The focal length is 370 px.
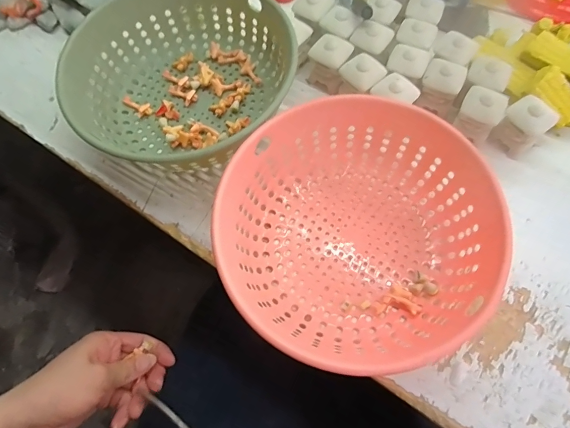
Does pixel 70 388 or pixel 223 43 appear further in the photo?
pixel 223 43

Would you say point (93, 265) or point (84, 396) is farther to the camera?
point (93, 265)

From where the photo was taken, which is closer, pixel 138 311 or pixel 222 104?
pixel 222 104

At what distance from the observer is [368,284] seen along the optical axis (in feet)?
1.12

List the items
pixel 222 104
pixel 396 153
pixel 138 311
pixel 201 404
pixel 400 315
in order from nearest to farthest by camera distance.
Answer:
pixel 400 315
pixel 396 153
pixel 222 104
pixel 201 404
pixel 138 311

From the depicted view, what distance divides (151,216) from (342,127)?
21.4 centimetres

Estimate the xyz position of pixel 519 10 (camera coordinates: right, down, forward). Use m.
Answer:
(0.304, -0.263, 0.464)

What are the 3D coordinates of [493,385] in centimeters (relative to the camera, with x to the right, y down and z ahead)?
(17.5, 14.4, 30.2)

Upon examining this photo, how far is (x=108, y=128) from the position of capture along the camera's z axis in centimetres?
41.2

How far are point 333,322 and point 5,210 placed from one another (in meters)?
1.17

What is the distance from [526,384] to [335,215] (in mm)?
219

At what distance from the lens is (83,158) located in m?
0.42

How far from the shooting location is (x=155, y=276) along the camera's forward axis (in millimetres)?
1203

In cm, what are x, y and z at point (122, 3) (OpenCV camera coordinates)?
(-17.5, -22.7, 41.6)

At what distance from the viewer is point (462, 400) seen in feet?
0.98

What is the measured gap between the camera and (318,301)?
341 mm

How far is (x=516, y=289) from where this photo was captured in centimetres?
33.1

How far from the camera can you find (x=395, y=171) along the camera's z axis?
0.38m

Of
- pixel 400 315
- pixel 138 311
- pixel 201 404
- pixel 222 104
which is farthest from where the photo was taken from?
pixel 138 311

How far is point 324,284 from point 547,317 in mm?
201

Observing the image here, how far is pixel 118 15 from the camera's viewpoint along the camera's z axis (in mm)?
421

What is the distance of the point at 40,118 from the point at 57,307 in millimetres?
951

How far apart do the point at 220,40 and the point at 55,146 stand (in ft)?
0.74
